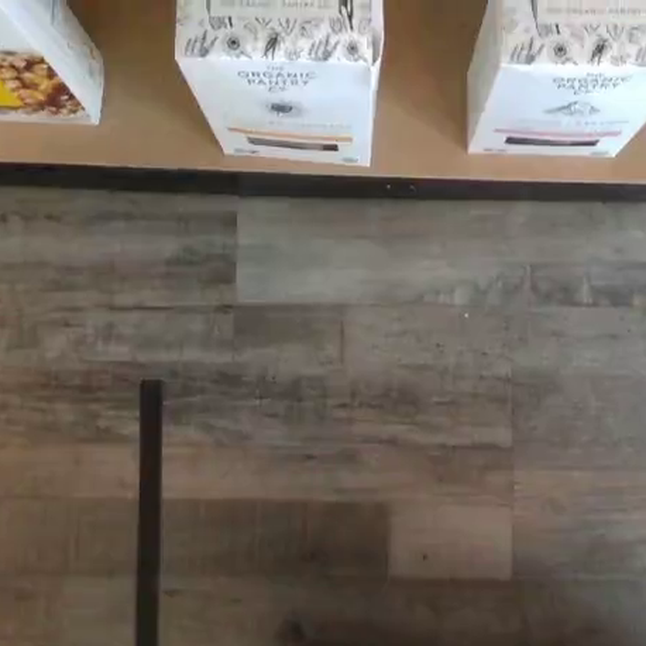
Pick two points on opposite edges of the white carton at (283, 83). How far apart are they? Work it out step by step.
True size ~ 12.3 cm
Opposite edges: (188, 83), (378, 83)
Size in pixels = 378 - 188 = 190 px
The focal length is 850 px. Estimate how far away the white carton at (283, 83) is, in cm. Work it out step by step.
Distance from the camera = focal length * true size / size in pixels = 850 * 12.3 / 190 = 55.0 cm
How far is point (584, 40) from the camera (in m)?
0.52
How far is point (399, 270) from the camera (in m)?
0.76
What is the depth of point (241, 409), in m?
0.75
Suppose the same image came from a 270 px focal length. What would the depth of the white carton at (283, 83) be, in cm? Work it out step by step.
Distance from the camera = focal length * true size / size in pixels = 270 * 12.3 / 190 = 17.5 cm
